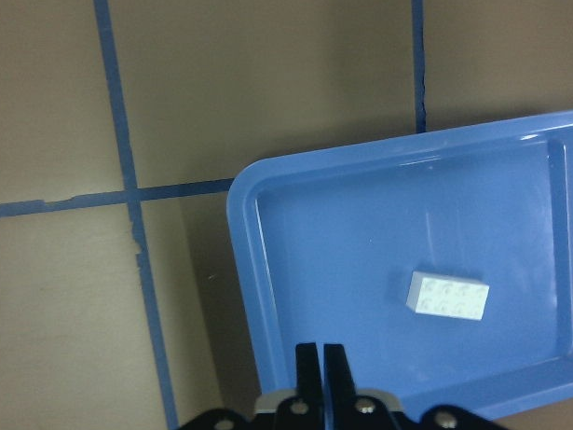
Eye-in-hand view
From where this photo was taken, how far away is the spot at (44, 418)?
Options: 18.8 cm | 66.2 cm | 10.0 cm | 35.3 cm

35.3 cm

The spot at (138, 232) — depth?
Options: 65.7 cm | 34.1 cm

34.1 cm

I want to know how far the spot at (525, 316) is from the camera.
Options: 11.8 cm | 22.0 cm | 41.0 cm

41.0 cm

Estimate depth: the spot at (198, 96).
Options: 89.2 cm | 146.2 cm | 54.4 cm | 33.2 cm

33.2 cm

What is the distance between the camera and the spot at (169, 119)?
Options: 33.1 cm | 15.1 cm

33.1 cm

Measure how far the spot at (44, 418) and the spot at (198, 96) are from each other.
Options: 29.0 cm | 20.6 cm

29.0 cm

depth of the spot at (346, 42)
Options: 65.6 cm | 9.4 cm | 34.3 cm | 17.9 cm

34.3 cm

What's the straight distance from the spot at (525, 316) over to the spot at (346, 42)?
Options: 13.3 cm | 8.8 cm | 30.2 cm | 20.0 cm

30.2 cm

